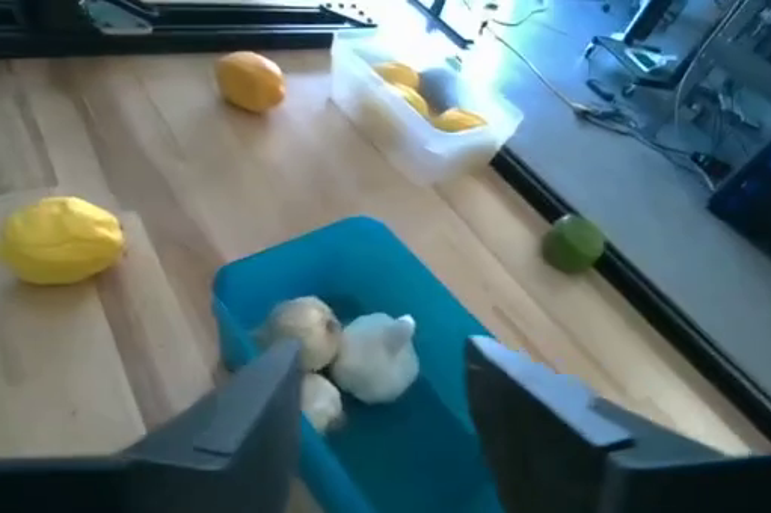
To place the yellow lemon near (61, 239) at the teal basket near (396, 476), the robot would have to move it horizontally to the right in the image.
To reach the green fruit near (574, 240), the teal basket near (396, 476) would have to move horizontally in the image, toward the right.
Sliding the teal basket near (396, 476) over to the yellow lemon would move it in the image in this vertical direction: up.
